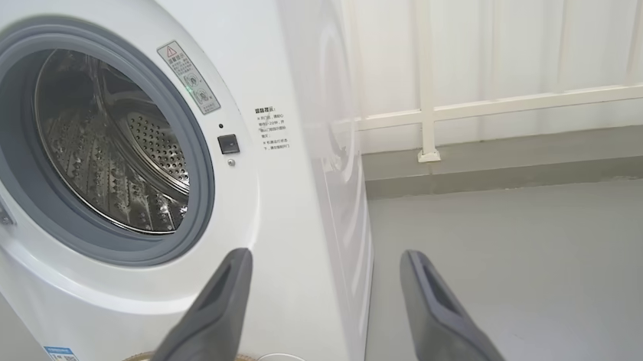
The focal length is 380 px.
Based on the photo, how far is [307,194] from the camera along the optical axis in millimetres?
420

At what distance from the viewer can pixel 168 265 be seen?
533 millimetres

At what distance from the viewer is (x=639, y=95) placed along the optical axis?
42.53 inches

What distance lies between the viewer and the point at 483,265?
2.833 feet

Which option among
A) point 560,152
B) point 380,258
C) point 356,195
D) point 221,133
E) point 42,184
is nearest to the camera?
point 221,133

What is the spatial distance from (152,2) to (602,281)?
903 mm

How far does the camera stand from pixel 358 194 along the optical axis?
752 mm

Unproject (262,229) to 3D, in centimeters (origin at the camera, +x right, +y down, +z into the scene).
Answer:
(-7.2, 6.0, 45.2)

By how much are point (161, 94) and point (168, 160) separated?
0.425 metres

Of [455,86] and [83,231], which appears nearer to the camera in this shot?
[83,231]

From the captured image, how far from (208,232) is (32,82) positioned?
0.321m

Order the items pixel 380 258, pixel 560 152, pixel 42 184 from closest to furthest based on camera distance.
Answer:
pixel 42 184 < pixel 380 258 < pixel 560 152

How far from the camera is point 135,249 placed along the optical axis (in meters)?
0.545

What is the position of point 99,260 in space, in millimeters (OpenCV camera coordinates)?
(-332, 120, 545)

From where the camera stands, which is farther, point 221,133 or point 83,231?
point 83,231

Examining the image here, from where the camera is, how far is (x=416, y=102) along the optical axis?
1230mm

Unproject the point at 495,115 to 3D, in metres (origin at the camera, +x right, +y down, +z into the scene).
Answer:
(0.587, -0.219, 1.301)

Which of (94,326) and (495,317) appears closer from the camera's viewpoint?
(94,326)

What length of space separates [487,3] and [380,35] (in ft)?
1.031

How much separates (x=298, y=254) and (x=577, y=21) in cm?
111.2

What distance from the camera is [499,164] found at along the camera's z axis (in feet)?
3.864

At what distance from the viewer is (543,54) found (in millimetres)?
1140

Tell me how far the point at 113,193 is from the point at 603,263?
3.252 feet
